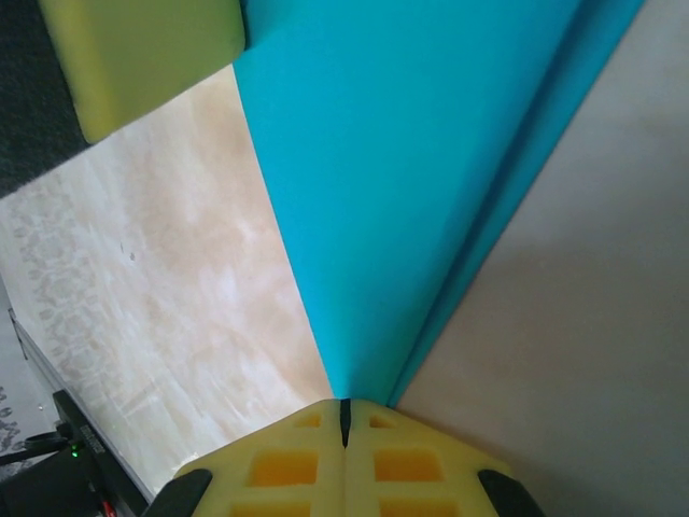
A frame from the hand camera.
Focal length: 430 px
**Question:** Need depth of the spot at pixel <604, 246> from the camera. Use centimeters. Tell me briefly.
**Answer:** The distance between the lens and the spot at pixel <604, 246> is 5.1 centimeters.

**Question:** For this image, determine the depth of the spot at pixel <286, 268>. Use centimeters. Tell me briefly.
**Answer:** The distance from the camera to the spot at pixel <286, 268> is 9.8 centimeters.

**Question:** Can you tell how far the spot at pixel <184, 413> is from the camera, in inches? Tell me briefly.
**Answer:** Looking through the camera, the spot at pixel <184, 413> is about 7.0 inches away.

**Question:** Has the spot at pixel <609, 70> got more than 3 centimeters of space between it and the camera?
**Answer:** Yes.

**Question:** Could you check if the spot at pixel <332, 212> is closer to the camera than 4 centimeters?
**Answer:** No.

